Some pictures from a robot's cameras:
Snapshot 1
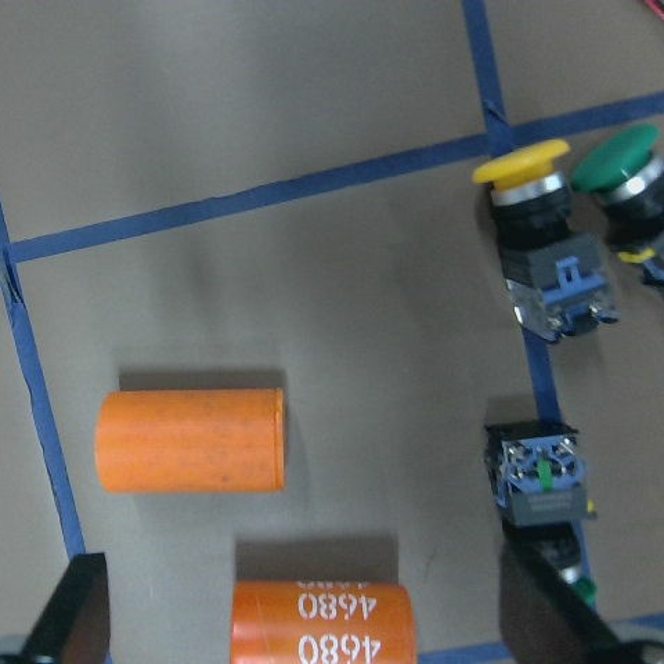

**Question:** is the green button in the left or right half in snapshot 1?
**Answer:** right

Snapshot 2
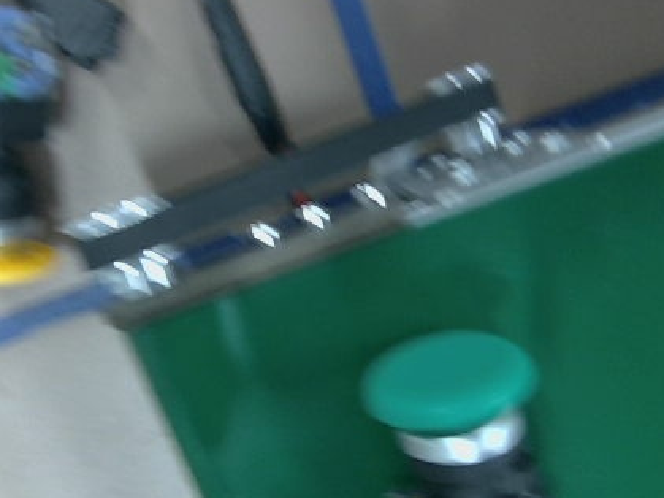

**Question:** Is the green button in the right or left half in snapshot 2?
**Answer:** right

